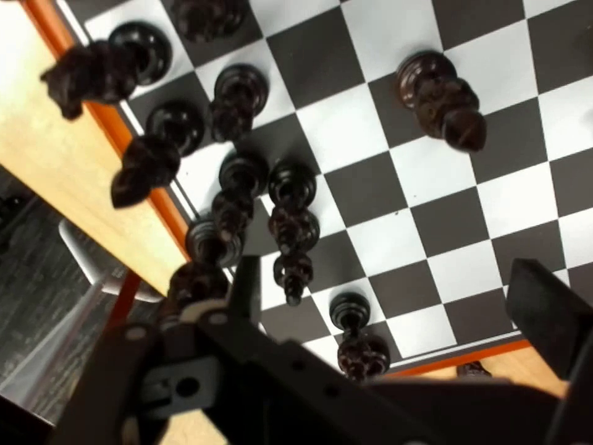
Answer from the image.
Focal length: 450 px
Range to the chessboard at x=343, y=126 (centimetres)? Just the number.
24.6
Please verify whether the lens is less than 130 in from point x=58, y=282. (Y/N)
Y
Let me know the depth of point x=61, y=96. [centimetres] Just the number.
15.5
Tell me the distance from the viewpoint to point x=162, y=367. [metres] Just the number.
0.105
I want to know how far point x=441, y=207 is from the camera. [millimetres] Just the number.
269
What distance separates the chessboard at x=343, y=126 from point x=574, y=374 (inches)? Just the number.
7.1
